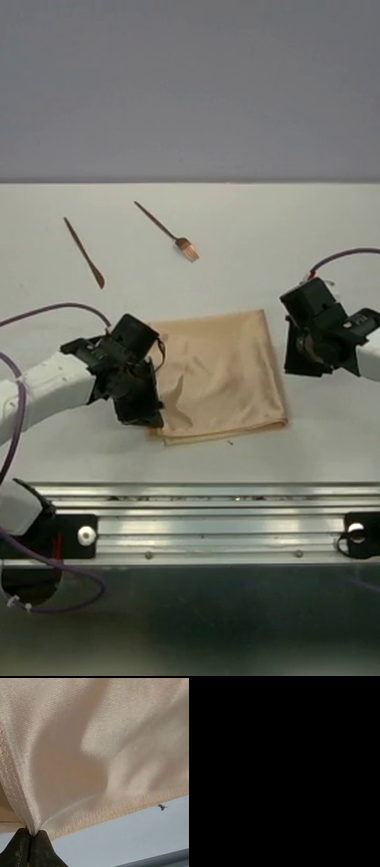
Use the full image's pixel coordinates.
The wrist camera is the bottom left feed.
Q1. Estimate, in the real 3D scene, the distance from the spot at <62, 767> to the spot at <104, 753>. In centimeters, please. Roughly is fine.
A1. Around 3 cm, point to point.

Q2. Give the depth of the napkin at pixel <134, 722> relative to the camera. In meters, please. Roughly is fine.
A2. I'd say 0.16 m.

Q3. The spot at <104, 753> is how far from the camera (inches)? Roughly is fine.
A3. 7 in, roughly.

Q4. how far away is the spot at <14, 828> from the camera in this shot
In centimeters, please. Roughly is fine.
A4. Estimated at 17 cm.

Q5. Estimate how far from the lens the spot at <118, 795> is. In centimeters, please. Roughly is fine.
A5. Maybe 19 cm.

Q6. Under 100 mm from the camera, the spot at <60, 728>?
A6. no

